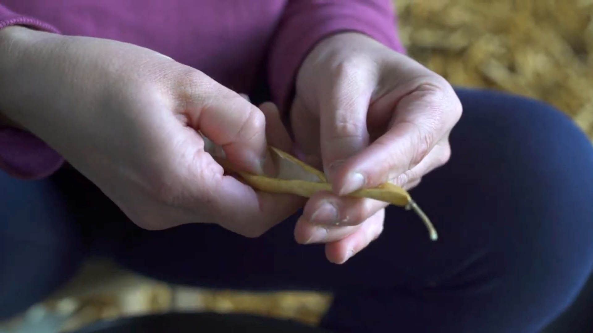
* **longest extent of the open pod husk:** 11.5 cm
